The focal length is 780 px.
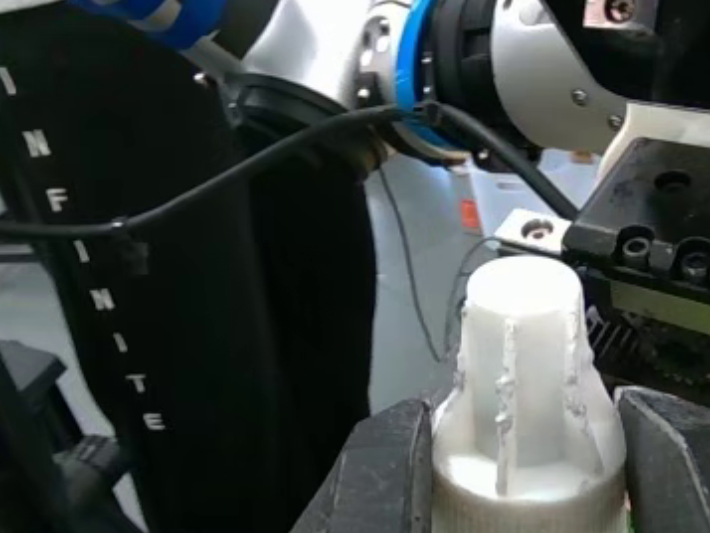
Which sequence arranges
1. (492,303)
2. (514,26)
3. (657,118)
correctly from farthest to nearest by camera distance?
(514,26) → (657,118) → (492,303)

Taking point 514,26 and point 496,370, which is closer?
point 496,370

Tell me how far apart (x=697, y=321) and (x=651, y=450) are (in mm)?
53

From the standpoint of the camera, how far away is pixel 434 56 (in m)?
0.27

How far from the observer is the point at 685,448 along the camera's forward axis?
0.07 m

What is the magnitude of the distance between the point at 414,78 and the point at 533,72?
46 mm

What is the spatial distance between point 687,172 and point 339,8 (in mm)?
194

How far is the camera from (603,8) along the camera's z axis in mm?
121

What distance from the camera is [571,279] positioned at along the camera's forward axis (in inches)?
3.53

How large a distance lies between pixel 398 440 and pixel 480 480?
0.01 m

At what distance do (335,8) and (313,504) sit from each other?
0.25 meters

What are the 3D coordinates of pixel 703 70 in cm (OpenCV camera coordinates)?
(5.5, -3.1, 11.9)

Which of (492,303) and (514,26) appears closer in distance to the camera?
(492,303)

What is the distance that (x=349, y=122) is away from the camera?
291 millimetres

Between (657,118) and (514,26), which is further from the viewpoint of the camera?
(514,26)

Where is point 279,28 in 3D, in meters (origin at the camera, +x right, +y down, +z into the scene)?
(-0.027, -0.087, 0.300)

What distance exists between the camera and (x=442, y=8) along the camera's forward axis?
0.886 feet

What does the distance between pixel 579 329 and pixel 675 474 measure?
0.065ft

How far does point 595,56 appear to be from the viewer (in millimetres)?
131

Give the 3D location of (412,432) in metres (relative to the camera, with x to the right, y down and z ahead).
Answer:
(0.006, 0.018, 0.083)

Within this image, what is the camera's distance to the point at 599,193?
0.14 metres

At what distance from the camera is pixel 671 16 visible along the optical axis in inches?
4.44

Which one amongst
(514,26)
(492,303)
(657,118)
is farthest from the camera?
(514,26)
